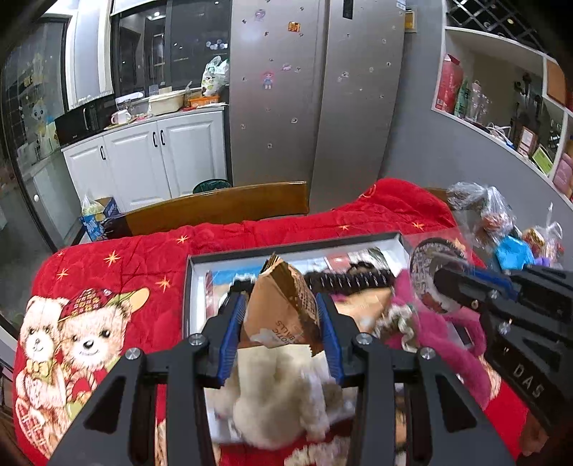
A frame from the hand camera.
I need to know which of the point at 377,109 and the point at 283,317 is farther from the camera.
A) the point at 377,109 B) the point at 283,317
A) the point at 377,109
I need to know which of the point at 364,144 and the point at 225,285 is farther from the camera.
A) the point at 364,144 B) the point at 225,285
A) the point at 364,144
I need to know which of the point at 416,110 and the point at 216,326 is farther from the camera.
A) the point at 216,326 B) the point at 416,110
B) the point at 416,110
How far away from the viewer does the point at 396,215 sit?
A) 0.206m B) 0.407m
B) 0.407m
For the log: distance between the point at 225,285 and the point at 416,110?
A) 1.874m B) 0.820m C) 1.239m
C) 1.239m
